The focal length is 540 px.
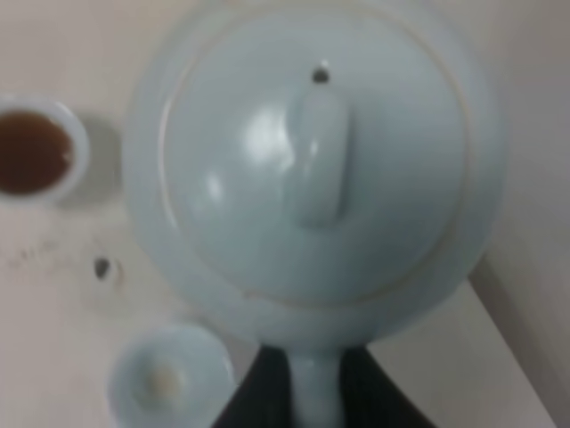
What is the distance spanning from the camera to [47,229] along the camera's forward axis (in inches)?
11.13

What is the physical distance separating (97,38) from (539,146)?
26.3 centimetres

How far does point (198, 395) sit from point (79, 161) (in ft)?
0.419

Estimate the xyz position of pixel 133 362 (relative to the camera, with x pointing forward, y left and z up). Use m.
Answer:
(0.259, 0.073, -0.070)

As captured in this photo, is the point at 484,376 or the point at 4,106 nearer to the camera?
the point at 4,106

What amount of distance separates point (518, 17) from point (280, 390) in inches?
10.56

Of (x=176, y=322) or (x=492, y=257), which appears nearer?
(x=176, y=322)

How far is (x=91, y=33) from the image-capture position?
306mm

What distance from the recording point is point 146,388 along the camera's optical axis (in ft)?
0.884

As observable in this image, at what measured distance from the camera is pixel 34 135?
0.254m

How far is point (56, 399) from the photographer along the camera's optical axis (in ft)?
0.885

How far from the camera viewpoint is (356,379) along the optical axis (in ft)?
0.319

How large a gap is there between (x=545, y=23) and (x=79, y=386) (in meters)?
0.300

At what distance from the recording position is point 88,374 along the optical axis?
0.909ft

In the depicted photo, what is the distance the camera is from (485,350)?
36.0cm

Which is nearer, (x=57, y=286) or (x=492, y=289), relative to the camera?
(x=57, y=286)

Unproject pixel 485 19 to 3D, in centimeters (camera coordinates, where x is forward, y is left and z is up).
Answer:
(30.4, -11.0, 10.9)

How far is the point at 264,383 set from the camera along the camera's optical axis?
9.7 cm

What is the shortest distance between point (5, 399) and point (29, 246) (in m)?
0.074

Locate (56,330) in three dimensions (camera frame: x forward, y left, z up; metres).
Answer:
(0.276, 0.116, -0.058)

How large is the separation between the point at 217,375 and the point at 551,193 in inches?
9.04
